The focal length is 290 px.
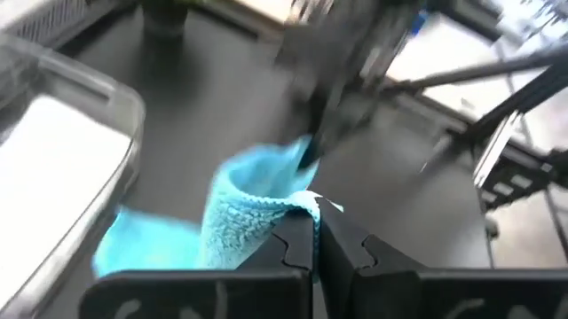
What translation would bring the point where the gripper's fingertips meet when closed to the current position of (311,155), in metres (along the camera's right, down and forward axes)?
(0.013, -0.026, 0.153)

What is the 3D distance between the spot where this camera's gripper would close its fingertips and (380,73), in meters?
0.171

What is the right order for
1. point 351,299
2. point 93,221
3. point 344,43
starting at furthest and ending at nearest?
point 93,221
point 344,43
point 351,299

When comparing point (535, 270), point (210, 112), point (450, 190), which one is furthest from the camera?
point (450, 190)

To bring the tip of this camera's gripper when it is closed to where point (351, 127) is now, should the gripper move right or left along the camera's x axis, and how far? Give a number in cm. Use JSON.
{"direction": "right", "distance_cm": 4.5}

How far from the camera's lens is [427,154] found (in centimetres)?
56.0

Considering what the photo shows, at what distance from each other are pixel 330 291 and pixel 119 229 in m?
0.309

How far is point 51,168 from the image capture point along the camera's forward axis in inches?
11.77

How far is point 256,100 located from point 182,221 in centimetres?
23.7

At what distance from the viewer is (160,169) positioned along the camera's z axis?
367mm

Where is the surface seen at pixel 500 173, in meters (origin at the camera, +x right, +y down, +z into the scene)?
(0.495, 0.025, 0.656)

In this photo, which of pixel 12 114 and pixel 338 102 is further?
pixel 12 114

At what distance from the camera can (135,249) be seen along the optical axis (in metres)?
0.310

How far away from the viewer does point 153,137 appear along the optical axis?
38.7 centimetres

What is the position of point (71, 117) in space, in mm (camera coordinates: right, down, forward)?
(-245, -52, 324)

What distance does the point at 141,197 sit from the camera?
0.341 metres

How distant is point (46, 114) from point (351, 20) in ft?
1.111

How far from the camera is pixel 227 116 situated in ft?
1.464

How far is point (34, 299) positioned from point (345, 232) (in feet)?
1.010

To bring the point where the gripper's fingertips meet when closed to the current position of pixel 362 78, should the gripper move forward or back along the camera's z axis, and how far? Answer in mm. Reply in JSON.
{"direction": "forward", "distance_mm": 121}

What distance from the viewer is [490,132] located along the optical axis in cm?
59.3

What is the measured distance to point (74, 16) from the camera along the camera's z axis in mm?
436

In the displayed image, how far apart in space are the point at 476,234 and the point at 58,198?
60.0cm

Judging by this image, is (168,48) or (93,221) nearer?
(93,221)

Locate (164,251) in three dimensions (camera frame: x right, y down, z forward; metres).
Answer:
(-0.136, 0.099, 0.318)

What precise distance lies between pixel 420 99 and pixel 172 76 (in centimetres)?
50.6

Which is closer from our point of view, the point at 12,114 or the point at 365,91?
the point at 365,91
